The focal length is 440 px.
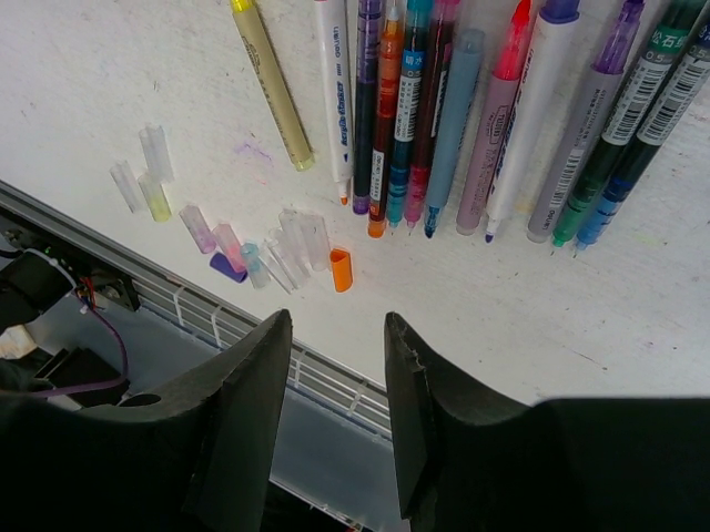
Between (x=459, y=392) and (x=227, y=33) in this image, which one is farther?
(x=227, y=33)

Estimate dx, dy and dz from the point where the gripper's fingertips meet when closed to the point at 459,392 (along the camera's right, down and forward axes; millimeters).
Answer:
(26, 6, -68)

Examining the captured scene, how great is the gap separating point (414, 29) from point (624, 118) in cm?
8.4

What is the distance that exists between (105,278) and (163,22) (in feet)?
1.151

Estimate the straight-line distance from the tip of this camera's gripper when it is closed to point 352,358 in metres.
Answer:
0.238

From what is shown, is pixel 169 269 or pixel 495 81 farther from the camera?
pixel 169 269

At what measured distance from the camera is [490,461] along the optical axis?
4.8 cm

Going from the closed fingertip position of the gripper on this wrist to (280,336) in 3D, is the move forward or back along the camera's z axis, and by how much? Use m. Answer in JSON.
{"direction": "back", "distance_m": 0.018}

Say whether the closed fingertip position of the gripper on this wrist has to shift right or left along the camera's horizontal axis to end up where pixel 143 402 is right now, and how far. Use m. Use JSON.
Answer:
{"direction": "left", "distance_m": 0.030}

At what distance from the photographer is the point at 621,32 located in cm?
13.9

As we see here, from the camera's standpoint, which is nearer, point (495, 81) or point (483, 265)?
point (495, 81)

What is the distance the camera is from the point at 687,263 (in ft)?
0.627

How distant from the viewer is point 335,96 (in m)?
0.198

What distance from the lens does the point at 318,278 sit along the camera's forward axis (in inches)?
12.54

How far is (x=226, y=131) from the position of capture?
256mm

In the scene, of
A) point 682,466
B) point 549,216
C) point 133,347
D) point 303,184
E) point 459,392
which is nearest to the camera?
point 682,466

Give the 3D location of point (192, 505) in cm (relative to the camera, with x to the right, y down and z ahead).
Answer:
(-2.5, 3.6, 6.7)

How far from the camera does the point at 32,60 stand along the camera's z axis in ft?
0.942

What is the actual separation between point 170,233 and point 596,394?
0.343m

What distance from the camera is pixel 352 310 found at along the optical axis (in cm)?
33.0

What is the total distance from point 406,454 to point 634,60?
15.2 centimetres

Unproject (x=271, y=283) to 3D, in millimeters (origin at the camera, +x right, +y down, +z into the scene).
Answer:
(-68, 9, 350)

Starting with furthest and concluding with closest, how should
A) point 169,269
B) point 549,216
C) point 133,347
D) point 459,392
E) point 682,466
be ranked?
point 133,347, point 169,269, point 549,216, point 459,392, point 682,466

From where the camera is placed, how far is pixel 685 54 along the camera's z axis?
0.141m

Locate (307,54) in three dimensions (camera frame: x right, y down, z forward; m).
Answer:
(-0.022, -0.101, 0.200)

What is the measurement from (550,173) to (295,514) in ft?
3.260

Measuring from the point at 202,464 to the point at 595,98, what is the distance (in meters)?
0.167
